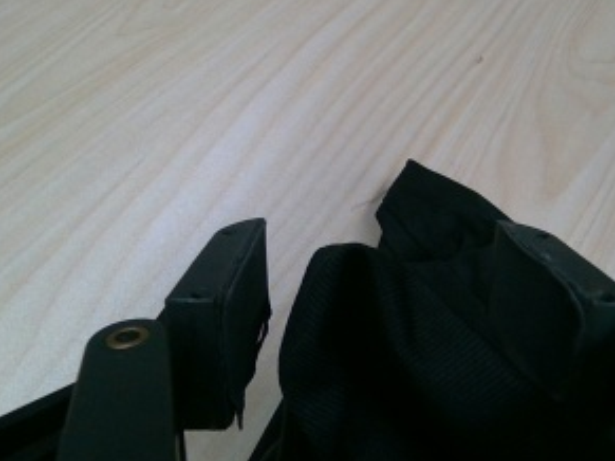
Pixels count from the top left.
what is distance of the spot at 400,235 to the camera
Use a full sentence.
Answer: The camera is separated from the spot at 400,235 by 162 mm.
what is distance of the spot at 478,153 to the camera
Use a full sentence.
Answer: The camera is separated from the spot at 478,153 by 186 mm.
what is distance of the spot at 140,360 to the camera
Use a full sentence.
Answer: The camera is separated from the spot at 140,360 by 65 mm.
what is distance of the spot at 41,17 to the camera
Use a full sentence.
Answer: The camera is separated from the spot at 41,17 by 209 mm.
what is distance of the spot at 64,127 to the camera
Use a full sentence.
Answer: The camera is separated from the spot at 64,127 by 183 mm.
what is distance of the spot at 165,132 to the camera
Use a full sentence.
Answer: The camera is separated from the spot at 165,132 by 184 mm.
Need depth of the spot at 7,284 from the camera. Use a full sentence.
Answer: Measured from the camera, the spot at 7,284 is 154 mm away.
